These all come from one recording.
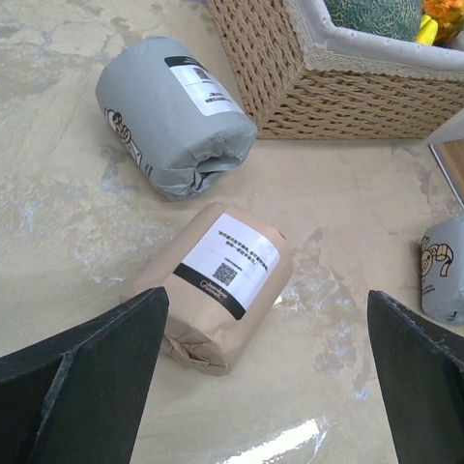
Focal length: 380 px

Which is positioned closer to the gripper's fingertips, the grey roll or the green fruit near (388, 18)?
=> The grey roll.
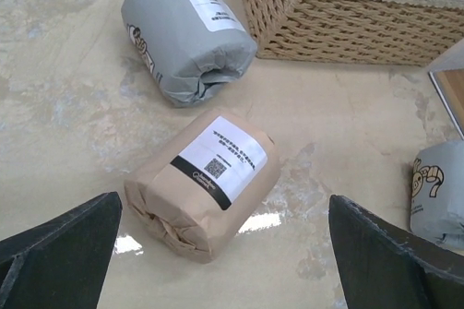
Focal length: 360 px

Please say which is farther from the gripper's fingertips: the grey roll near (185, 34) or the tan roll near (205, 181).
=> The grey roll.
